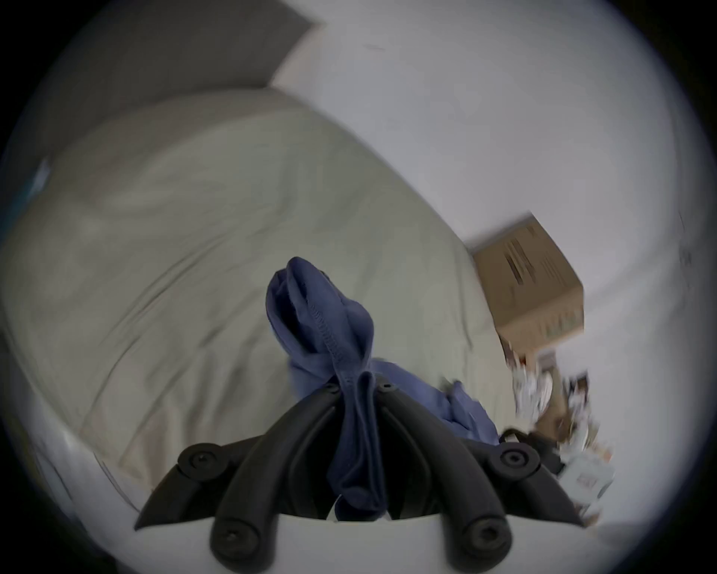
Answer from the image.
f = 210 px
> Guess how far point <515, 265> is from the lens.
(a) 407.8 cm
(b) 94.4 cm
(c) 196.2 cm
(b)
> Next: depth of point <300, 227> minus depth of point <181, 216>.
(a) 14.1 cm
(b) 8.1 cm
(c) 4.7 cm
(a)
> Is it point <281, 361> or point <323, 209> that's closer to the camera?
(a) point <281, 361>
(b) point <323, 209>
(a)
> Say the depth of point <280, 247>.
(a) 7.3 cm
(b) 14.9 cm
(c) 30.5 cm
(c)
